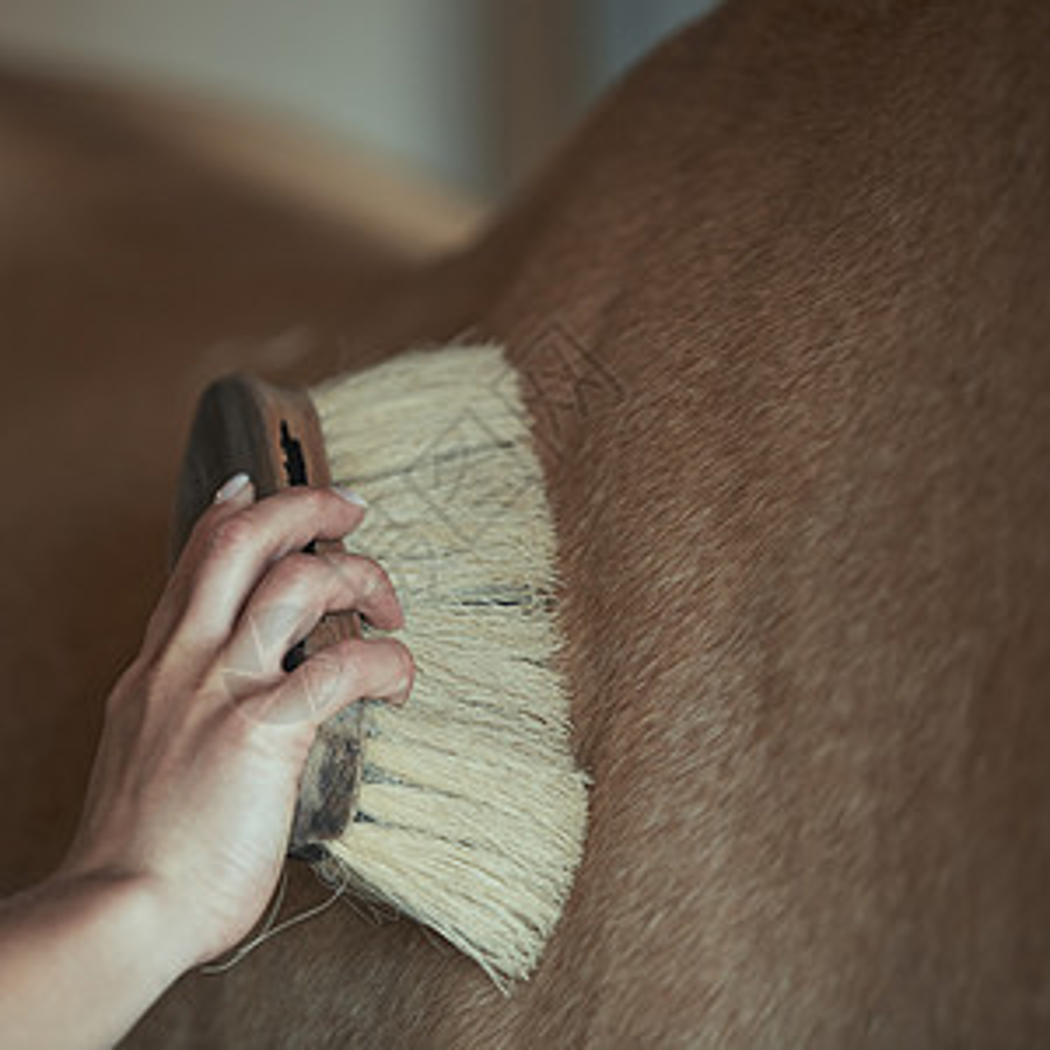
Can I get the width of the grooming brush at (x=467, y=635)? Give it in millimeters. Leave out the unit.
94
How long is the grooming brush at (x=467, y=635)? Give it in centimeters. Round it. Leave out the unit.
22
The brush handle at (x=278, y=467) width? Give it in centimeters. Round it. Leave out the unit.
6
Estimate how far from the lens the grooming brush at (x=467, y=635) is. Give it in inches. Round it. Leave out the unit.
39
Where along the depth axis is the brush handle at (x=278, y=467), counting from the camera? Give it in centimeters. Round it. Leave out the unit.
99
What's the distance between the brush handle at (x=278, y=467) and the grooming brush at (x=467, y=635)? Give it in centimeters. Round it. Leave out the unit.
9
